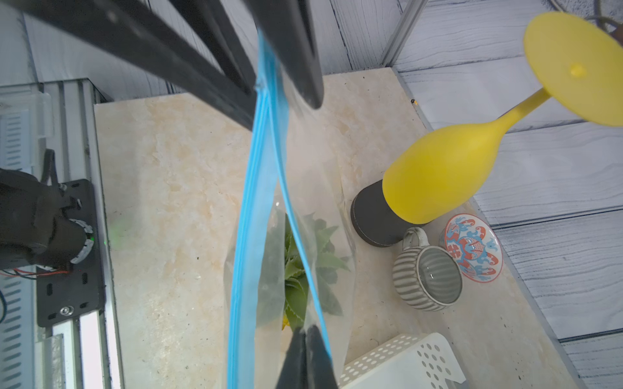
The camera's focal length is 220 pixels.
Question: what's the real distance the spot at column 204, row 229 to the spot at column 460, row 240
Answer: 48.2 cm

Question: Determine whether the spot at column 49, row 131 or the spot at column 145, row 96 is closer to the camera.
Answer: the spot at column 49, row 131

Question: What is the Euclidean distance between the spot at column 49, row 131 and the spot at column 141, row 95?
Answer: 16.1 cm

